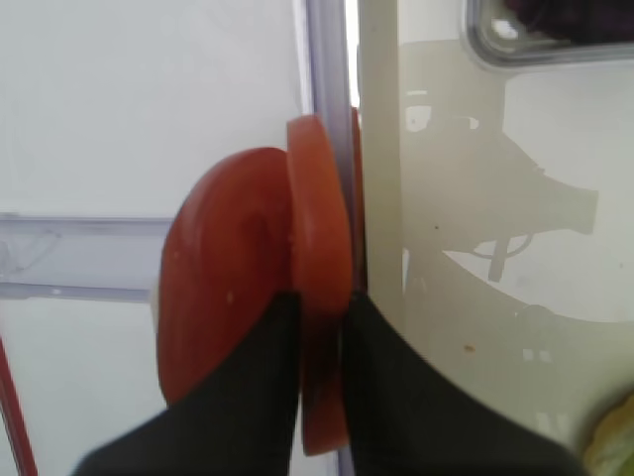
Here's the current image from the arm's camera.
1. Distance from camera to the spot at pixel <311, 17>: does it exceed 10 centimetres?
Yes.
2. Can you see the tray?
Yes.
